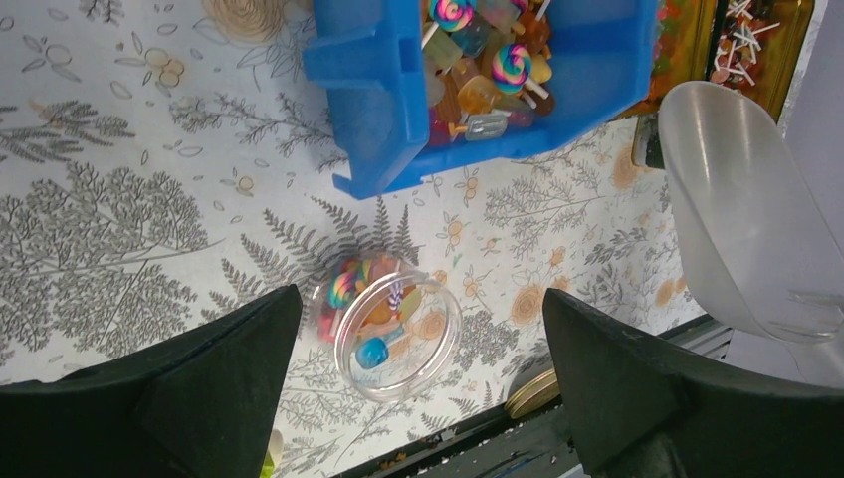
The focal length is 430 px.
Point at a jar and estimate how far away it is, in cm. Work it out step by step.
Location: (385, 309)
Edges: (338, 371), (429, 276)
Apparent span = √((429 - 338)² + (371 - 276)²) = 132 px
Actual span ≈ 8.6 cm
Depth = focal length · actual span / apparent span = 430 · 8.6 / 132 = 28.0 cm
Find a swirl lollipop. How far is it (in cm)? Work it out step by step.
Location: (511, 62)
Edges: (495, 85), (530, 68)
Apparent span = √((530 - 495)² + (85 - 68)²) = 39 px
Actual span ≈ 2.4 cm
Depth = focal length · actual span / apparent span = 430 · 2.4 / 39 = 26.5 cm
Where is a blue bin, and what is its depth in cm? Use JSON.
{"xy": [361, 57], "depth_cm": 16.8}
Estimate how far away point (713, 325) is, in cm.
68.1
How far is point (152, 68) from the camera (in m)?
0.20
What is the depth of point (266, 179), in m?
0.25
